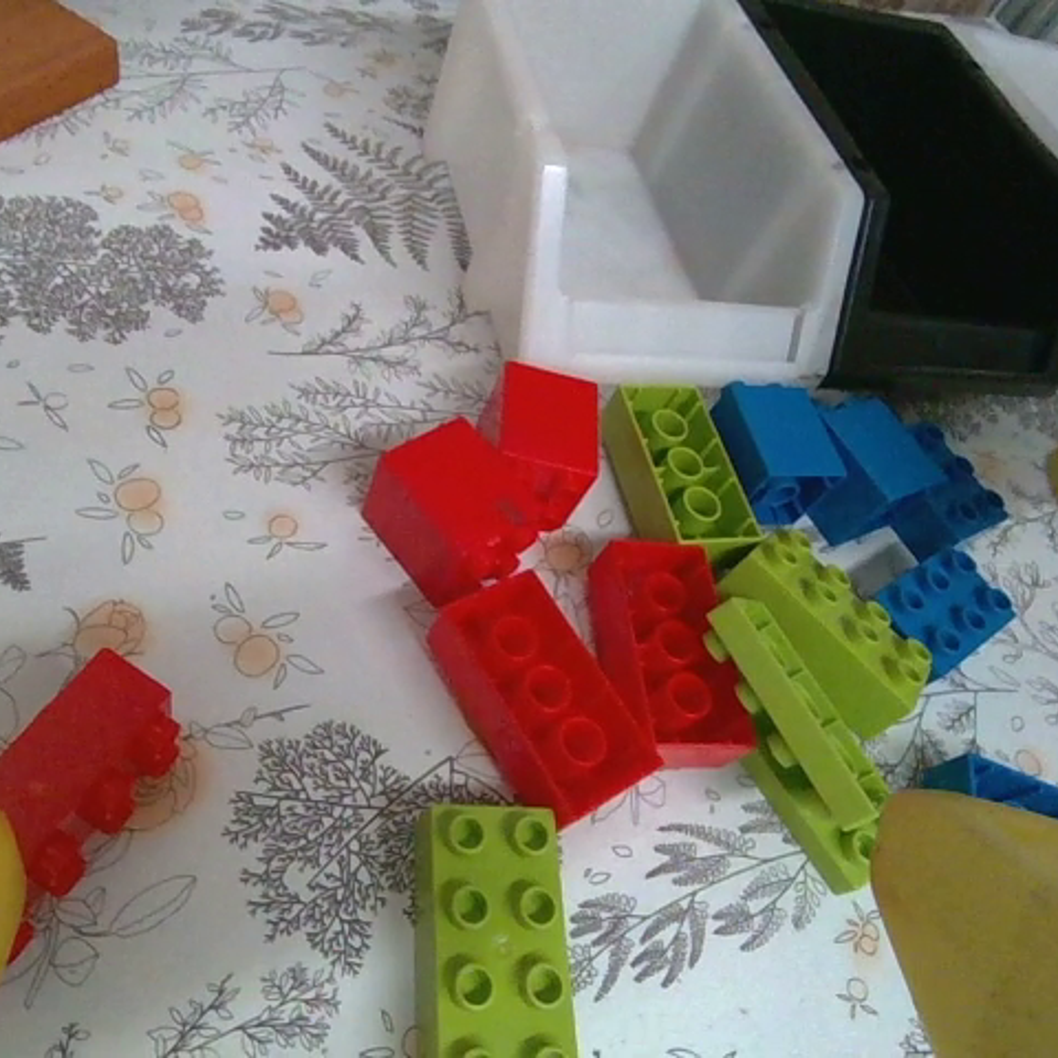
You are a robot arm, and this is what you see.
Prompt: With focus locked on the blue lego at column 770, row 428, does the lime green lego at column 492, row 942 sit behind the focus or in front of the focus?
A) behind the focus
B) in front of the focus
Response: B

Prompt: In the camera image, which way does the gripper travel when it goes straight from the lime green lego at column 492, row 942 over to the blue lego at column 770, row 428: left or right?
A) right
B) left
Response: A

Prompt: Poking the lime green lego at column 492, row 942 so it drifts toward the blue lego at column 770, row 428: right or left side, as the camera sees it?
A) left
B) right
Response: A

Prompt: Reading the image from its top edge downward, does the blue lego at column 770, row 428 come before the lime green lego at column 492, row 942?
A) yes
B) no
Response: A

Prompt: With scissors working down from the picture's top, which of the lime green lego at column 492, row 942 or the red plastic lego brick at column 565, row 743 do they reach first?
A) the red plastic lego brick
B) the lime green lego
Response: A

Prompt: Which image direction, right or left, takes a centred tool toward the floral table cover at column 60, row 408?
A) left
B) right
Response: A

